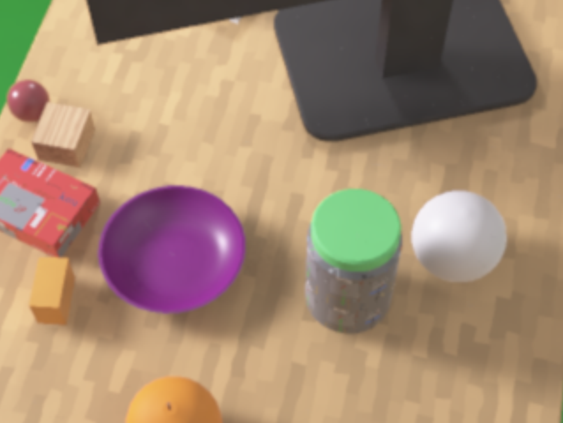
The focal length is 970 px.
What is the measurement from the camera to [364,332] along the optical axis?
793 mm

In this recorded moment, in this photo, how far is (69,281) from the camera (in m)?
0.802

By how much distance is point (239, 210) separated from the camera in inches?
33.68

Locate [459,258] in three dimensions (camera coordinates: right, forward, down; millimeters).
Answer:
(137, 764, 36)

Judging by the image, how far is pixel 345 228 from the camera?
0.707 metres

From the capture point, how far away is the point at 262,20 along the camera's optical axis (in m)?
0.974

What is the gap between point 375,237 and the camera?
703 mm

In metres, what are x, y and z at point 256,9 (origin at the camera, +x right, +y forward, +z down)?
(-0.022, 0.842, -0.173)

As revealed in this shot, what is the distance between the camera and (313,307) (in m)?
0.781

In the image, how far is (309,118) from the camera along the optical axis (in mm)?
896

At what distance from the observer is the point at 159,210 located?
0.843 metres
